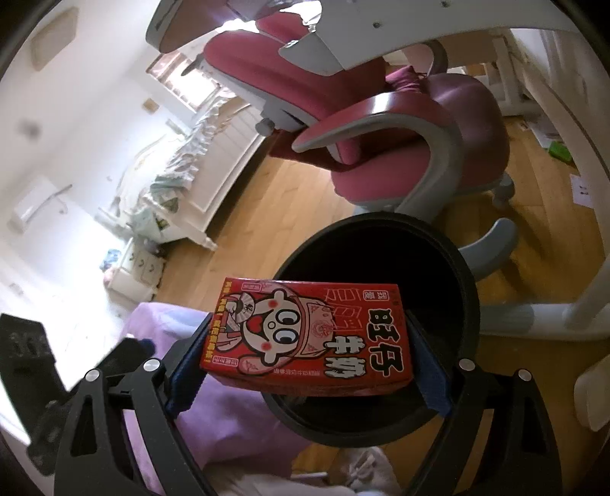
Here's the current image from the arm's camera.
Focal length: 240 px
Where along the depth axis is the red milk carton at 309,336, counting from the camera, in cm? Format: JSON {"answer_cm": 9.4}
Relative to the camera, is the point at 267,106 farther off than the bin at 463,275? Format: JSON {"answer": true}
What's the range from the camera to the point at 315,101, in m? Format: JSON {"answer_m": 0.310}
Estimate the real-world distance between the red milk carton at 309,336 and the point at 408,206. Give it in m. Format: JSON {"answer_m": 0.329}
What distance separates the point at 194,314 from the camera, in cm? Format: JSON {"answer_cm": 40.6}
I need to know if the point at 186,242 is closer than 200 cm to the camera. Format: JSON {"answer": false}
